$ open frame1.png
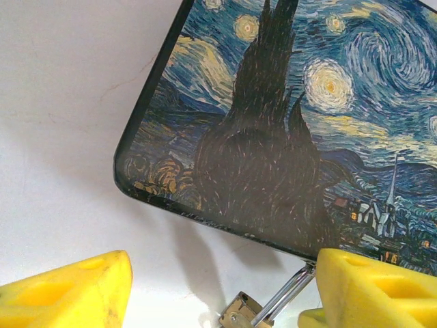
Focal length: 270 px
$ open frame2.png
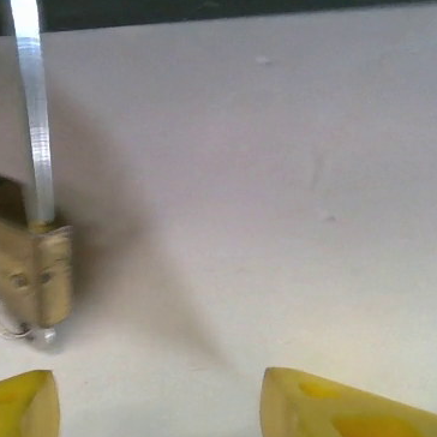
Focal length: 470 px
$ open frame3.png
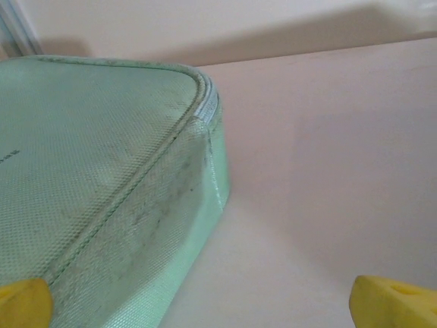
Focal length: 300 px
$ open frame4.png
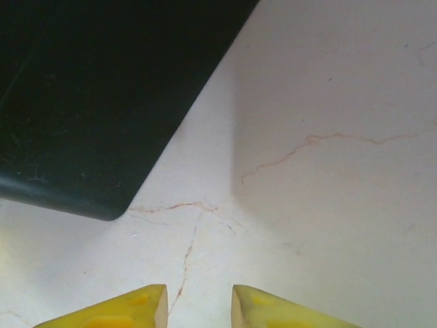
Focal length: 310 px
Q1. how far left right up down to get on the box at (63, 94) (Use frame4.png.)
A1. Correction is 41 mm to the left and 56 mm up.

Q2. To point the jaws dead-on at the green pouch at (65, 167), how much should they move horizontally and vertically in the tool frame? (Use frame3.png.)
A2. 64 mm to the left and 16 mm up in the tool frame.

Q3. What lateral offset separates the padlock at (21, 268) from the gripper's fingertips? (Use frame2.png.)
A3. About 29 mm to the left, I think.

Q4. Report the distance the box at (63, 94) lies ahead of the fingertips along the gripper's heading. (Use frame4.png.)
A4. 25 mm or so.

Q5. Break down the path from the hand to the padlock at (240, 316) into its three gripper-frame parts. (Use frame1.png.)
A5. 13 mm to the right, 105 mm down and 52 mm forward.

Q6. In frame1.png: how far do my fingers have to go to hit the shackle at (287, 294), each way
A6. It's 38 mm to the right, 66 mm down and 39 mm forward.

